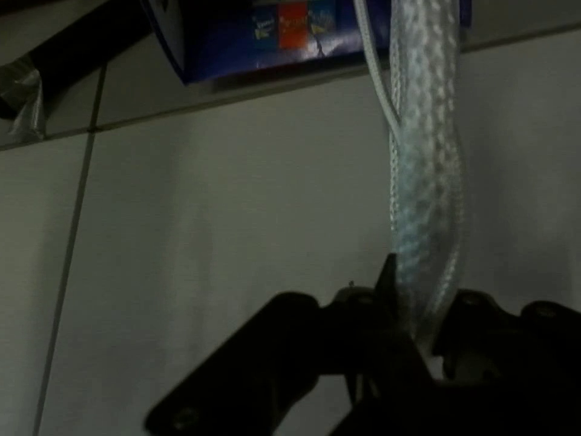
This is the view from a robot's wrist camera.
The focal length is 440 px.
### What distance separates pixel <267, 293> from the camera in cm? Number only.
36

### From where the camera sits, does pixel <31, 103> lie nearer than pixel <552, 309>?
No

### Depth of pixel <405, 358> from the viewer in cm? Number only.
9

### Could you figure out which of pixel <164, 150> and pixel <37, 358> is farther away?
pixel <164, 150>

### Where along the depth axis is pixel <341, 111>, counting from the camera in cm? Number only.
42

### Pixel <267, 293> from pixel <164, 150>, distance in cm? Number only.
19

### How far is pixel <552, 309> located from pixel <37, 358> in cm? Number only.
40

